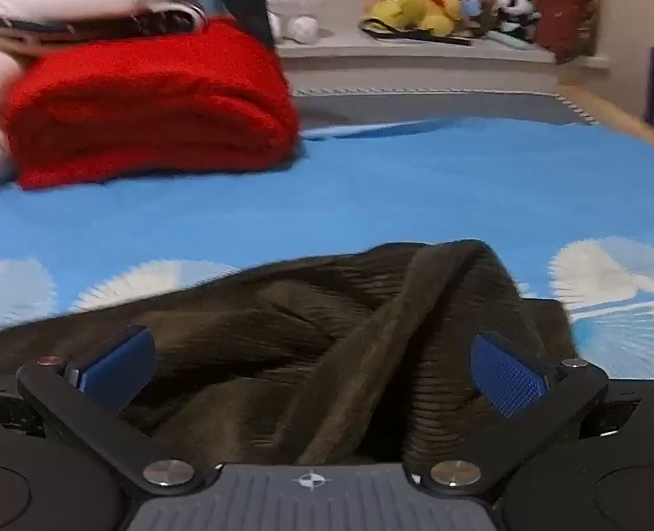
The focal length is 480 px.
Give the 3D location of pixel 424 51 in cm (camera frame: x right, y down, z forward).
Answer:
(28.0, -59.7, 125.5)

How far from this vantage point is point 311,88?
1.277 m

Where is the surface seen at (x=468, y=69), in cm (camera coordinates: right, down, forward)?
(41.4, -55.7, 128.2)

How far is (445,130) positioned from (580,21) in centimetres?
63.9

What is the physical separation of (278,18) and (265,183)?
0.717 m

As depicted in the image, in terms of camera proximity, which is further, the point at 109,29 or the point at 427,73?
the point at 427,73

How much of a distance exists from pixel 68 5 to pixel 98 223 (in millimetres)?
419

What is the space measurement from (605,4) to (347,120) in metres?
0.944

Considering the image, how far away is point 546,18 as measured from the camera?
124.7cm

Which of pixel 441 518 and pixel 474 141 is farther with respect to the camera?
pixel 474 141

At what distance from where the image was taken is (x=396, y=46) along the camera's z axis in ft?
4.088

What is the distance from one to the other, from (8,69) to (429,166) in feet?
2.616

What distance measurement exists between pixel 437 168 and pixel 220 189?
1.298 feet

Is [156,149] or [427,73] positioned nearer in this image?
[156,149]

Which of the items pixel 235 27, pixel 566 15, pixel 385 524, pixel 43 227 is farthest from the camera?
pixel 566 15

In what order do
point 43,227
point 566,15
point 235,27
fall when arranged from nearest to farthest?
1. point 43,227
2. point 235,27
3. point 566,15

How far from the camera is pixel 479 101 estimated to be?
1243 millimetres

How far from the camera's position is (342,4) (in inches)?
67.12

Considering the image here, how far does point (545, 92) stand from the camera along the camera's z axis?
1311 mm

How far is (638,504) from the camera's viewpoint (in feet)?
0.156

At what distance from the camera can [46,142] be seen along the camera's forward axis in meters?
0.671

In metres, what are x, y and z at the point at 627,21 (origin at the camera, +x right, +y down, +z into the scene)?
(0.924, -0.706, 1.124)

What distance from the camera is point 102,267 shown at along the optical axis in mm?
547
